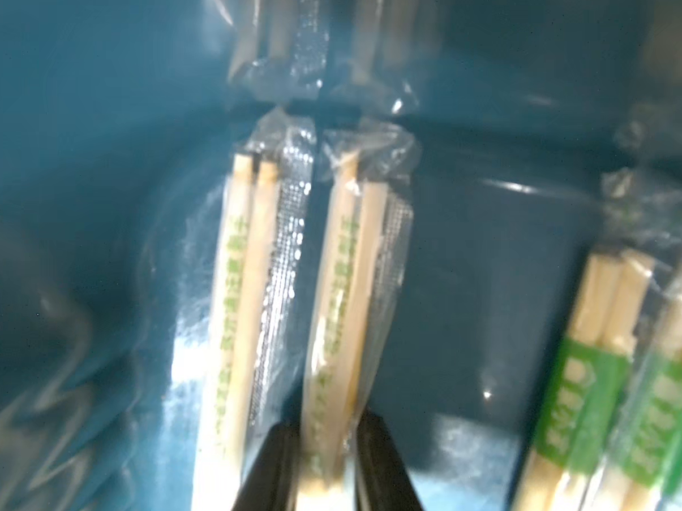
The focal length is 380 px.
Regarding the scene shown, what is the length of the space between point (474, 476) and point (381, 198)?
2.70 inches

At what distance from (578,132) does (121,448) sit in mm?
134

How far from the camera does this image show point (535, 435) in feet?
0.321

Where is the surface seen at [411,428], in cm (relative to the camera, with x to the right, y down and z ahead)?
(1.7, 4.0, 9.9)

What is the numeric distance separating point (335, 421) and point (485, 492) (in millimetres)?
40

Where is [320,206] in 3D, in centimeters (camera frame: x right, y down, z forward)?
(-0.5, -1.1, 8.7)

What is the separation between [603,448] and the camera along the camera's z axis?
0.097m

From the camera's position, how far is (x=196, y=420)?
0.326 feet

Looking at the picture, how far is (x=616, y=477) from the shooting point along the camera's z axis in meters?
0.097

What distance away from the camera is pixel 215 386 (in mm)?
96

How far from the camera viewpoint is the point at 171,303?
0.095m

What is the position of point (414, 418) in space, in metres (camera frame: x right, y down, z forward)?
(0.018, 0.037, 0.098)

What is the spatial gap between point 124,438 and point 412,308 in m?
0.083

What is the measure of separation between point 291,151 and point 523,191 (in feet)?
0.172

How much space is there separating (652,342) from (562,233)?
1.20 inches

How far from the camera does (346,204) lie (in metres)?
0.087

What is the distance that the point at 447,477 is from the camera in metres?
0.100

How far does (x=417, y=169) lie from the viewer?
0.087 meters
